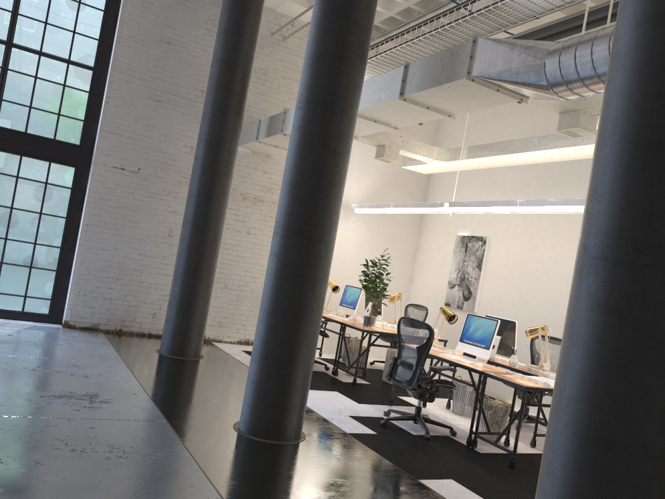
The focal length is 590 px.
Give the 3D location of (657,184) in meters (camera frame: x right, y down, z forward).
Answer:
(1.12, -0.22, 2.05)

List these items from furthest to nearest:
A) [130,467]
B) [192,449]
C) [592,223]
[192,449] → [130,467] → [592,223]

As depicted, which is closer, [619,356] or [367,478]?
[619,356]

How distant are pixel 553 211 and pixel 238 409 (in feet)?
12.2

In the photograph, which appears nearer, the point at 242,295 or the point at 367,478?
the point at 367,478

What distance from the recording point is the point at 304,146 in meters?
4.78

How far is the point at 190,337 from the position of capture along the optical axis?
24.4 ft

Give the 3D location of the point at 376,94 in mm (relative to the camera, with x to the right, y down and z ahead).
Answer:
(411, -1449, 5590)

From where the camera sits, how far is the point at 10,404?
4439 mm

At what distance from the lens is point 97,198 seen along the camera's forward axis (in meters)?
8.18

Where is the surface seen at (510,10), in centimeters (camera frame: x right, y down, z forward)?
(199, -268, 670)

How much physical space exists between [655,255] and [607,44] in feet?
6.53

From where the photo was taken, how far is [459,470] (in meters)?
4.77

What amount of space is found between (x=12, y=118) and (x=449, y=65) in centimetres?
614

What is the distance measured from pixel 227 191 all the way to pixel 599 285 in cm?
603

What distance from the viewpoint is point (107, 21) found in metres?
8.36

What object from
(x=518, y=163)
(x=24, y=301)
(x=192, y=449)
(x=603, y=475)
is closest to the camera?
(x=603, y=475)

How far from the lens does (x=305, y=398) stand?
4.85 meters

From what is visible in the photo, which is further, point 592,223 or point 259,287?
point 259,287

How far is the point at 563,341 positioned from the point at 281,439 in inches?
117

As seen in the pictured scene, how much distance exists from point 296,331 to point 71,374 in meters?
2.45

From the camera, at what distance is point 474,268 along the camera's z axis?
928 cm

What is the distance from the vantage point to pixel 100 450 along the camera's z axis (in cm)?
385
